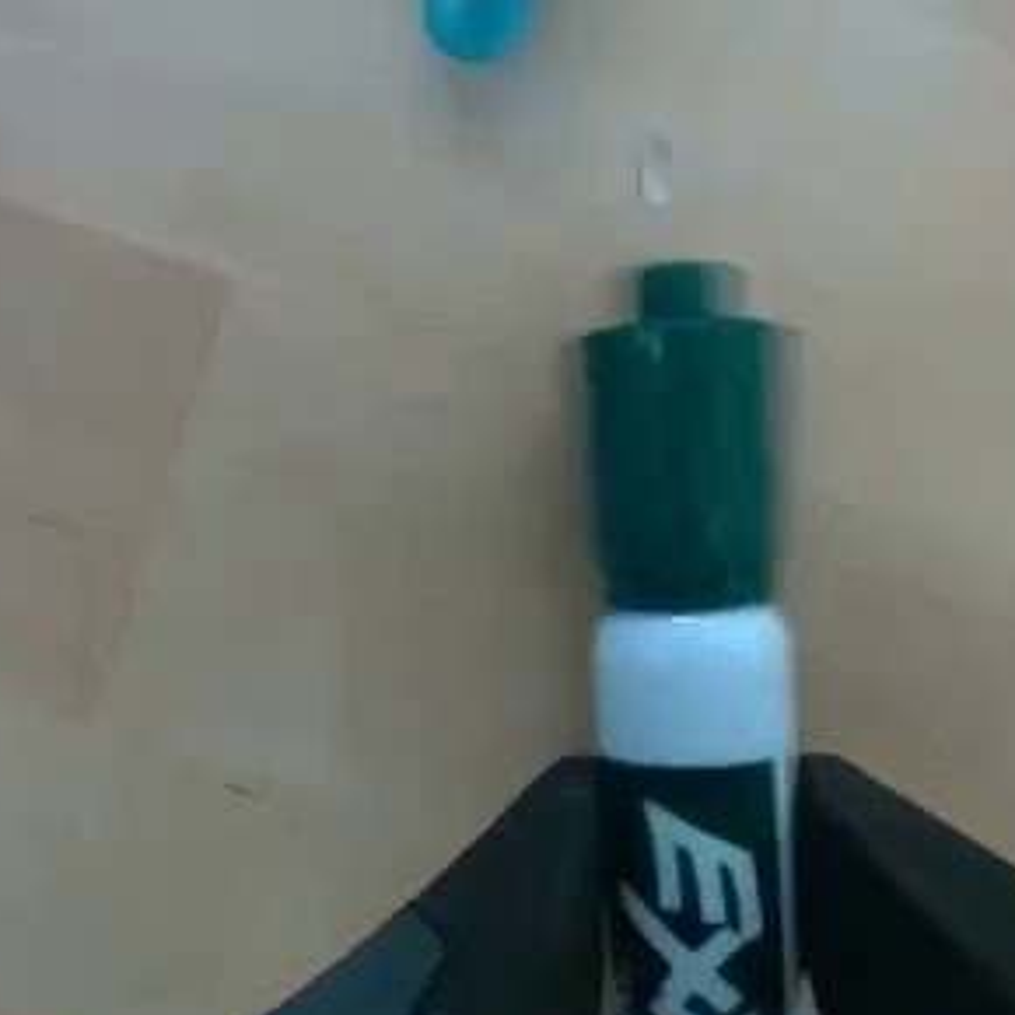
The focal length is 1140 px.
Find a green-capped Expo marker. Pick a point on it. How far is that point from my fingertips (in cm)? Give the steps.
Where the fingertips would meet: at (720, 814), depth ≈ 10.9 cm
Green-capped Expo marker: at (680, 369), depth ≈ 9.3 cm
Ahead = object depth - fingertip depth = 9.3 - 10.9 = -1.6 cm
Right of the fingertips ≈ -0.5 cm
Down from the fingertips ≈ -3.9 cm
Total distance = sqrt(ahead^2 + right^2 + down^2) = sqrt((-1.6)^2 + (-0.5)^2 + (-3.9)^2) = 4.2 cm
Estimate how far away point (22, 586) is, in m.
0.107
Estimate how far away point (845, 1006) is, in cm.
9.0
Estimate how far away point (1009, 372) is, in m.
0.110
